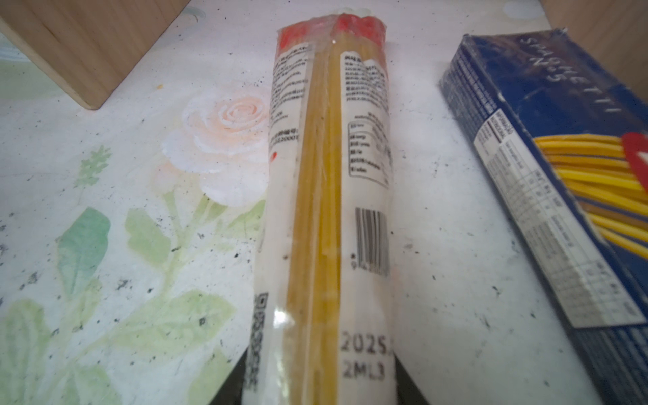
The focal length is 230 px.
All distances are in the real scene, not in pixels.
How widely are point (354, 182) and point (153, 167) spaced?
0.15 m

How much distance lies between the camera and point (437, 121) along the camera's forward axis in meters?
0.16

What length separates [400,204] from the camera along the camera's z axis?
133 mm

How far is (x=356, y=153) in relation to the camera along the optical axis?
9.3cm

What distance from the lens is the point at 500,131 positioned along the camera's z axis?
0.390ft

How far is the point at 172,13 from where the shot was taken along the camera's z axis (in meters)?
0.25

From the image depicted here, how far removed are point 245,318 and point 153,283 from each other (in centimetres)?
5.6

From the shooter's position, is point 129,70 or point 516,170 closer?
point 516,170

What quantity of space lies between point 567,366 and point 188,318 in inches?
6.76

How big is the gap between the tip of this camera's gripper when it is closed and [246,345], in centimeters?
3.6

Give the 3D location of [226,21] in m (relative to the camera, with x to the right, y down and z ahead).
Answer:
(-0.097, -0.192, 0.240)

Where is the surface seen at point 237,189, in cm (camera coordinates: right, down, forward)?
(-5.2, -1.5, 14.5)

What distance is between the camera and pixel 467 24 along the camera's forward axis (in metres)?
0.21

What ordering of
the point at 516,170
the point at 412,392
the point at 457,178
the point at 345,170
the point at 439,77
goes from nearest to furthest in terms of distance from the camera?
the point at 412,392, the point at 345,170, the point at 516,170, the point at 457,178, the point at 439,77

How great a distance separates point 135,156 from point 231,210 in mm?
92

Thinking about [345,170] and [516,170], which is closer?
[345,170]

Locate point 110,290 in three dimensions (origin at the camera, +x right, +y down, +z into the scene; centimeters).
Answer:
(-11.3, 3.8, 12.3)

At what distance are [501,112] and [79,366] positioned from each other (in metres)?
0.24

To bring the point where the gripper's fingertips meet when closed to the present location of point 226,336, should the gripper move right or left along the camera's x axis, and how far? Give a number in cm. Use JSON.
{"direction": "left", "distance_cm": 4.3}

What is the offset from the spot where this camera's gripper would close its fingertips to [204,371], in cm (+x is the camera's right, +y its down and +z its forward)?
(-5.1, 1.6, 0.9)

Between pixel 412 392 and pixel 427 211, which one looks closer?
pixel 412 392

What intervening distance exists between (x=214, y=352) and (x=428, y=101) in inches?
7.88

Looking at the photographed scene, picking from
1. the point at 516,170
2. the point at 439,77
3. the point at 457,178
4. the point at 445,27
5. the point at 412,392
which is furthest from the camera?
the point at 445,27

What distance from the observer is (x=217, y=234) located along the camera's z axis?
13.2 cm

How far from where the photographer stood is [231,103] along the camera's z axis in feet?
0.60

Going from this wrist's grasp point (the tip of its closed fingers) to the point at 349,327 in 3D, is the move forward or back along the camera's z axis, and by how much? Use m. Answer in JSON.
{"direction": "back", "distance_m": 0.037}

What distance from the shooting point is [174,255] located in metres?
0.13
